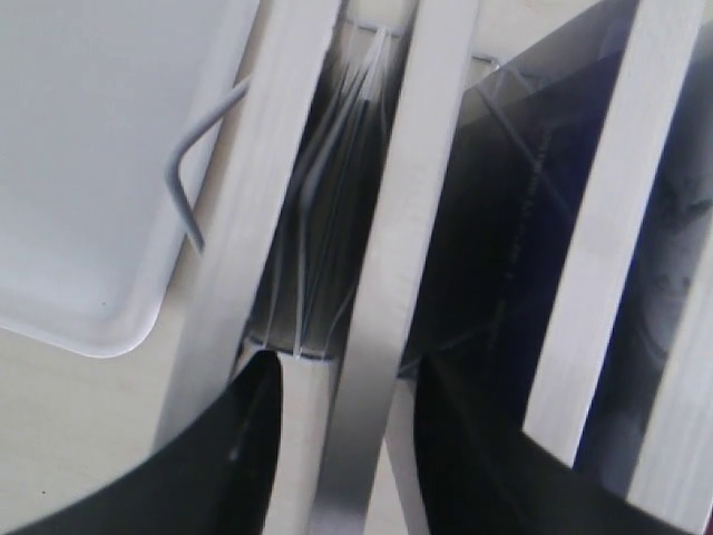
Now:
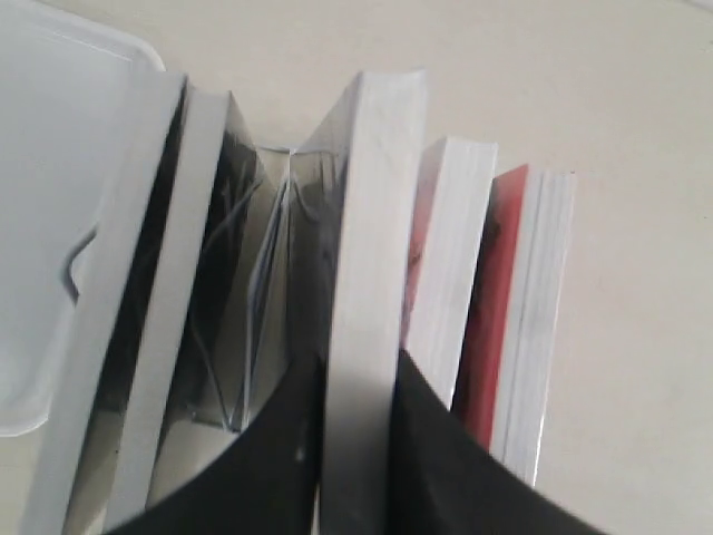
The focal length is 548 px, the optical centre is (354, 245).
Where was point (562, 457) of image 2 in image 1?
out of view
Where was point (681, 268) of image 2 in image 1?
out of view
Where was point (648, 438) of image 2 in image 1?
out of view
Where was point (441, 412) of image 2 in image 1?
on the gripper
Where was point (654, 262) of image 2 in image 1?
out of view
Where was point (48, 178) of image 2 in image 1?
[137, 71]
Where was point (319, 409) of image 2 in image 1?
on the gripper
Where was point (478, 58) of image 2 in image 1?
out of view
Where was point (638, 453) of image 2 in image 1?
out of view
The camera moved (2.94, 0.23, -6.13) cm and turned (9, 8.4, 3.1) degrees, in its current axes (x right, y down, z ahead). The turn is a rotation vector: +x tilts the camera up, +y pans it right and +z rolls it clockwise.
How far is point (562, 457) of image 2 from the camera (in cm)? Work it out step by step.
Same point in image 1: out of view, so can't triangulate
Depth ≈ 38.7 cm
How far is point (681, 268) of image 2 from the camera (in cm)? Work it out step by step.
Same point in image 1: out of view, so can't triangulate
Depth ≈ 41.1 cm
